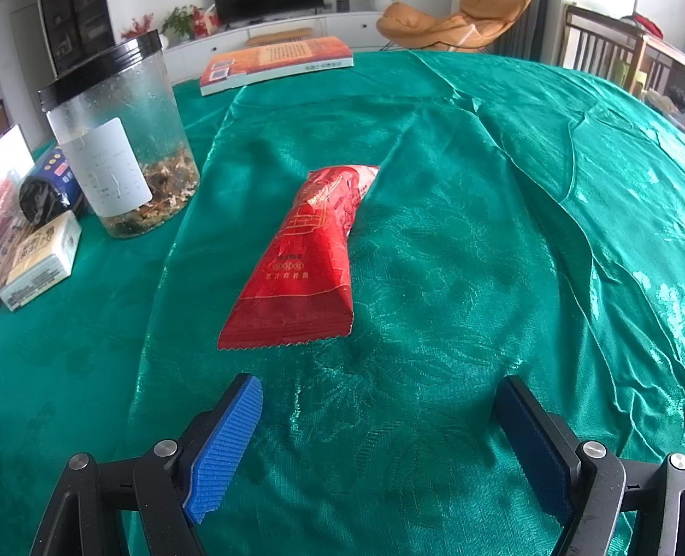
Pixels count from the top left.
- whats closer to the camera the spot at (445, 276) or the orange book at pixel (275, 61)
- Going with the spot at (445, 276).
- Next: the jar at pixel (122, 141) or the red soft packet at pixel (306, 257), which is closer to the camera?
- The red soft packet is closer.
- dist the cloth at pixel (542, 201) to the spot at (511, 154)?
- 0.062m or so.
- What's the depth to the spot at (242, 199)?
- Its depth is about 0.197m.
